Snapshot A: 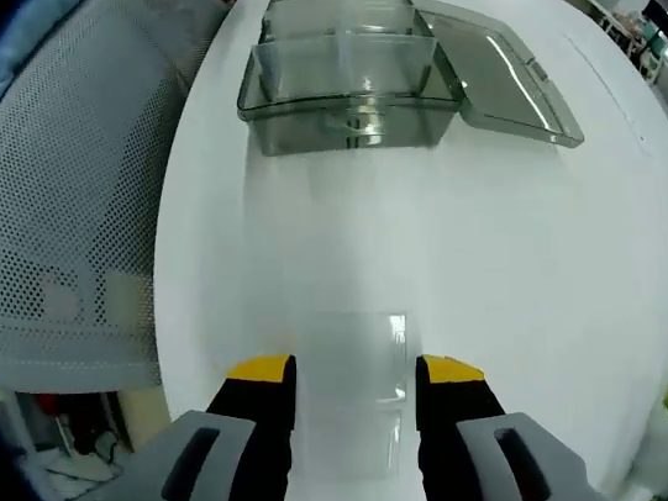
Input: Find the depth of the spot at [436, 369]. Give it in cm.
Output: About 8.7 centimeters
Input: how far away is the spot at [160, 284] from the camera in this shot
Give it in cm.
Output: About 14.0 centimeters
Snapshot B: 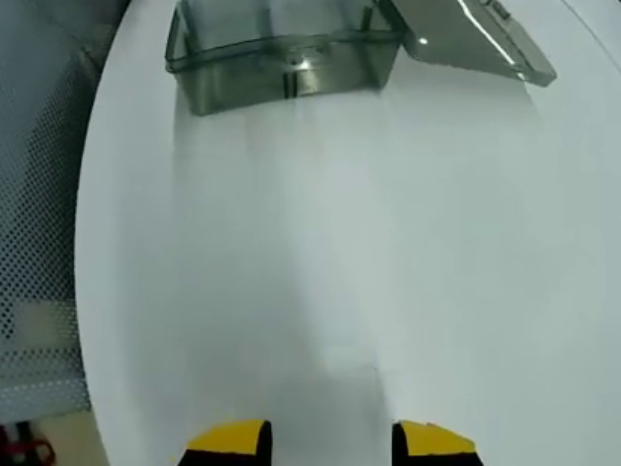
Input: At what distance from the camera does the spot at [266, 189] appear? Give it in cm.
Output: About 15.4 centimeters
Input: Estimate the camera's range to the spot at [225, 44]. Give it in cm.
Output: About 18.6 centimeters
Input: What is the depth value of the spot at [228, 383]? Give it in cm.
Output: About 12.6 centimeters
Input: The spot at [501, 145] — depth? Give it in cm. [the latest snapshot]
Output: About 16.6 centimeters
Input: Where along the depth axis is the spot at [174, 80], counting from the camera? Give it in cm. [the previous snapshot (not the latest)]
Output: About 19.8 centimeters
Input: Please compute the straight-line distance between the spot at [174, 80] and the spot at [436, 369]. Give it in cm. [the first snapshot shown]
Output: About 33.0 centimeters
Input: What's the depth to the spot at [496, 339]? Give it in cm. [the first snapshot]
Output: About 12.1 centimeters
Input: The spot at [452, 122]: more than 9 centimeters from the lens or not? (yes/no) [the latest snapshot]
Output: Yes
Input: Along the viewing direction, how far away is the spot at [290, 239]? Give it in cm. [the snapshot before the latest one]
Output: About 14.1 centimeters
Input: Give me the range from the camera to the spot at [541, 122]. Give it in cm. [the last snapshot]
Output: About 17.5 centimeters
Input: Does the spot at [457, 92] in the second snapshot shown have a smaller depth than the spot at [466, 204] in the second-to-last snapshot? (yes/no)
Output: No
